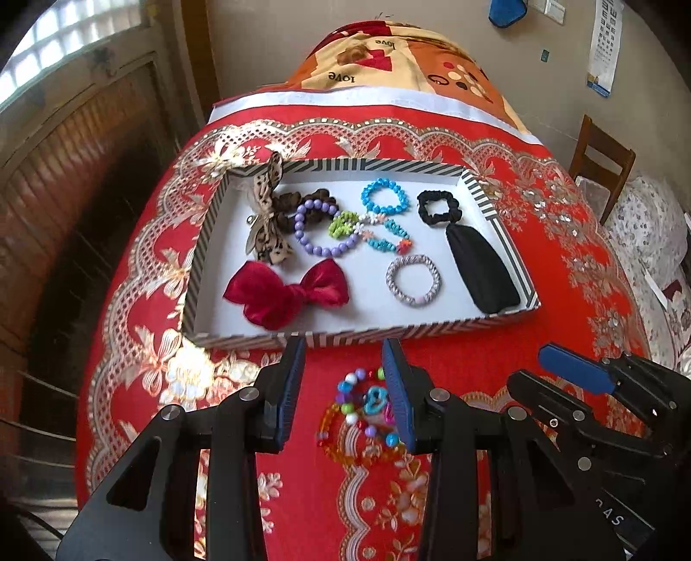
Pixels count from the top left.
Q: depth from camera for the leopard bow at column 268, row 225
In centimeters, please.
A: 25.4
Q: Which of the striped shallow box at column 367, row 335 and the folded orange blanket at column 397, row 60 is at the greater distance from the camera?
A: folded orange blanket
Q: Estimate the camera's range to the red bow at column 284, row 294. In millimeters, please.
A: 216
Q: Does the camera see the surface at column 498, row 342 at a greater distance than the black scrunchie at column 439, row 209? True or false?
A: false
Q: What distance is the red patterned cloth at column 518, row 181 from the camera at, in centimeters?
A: 38.2
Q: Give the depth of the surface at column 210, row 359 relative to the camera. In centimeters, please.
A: 21.0
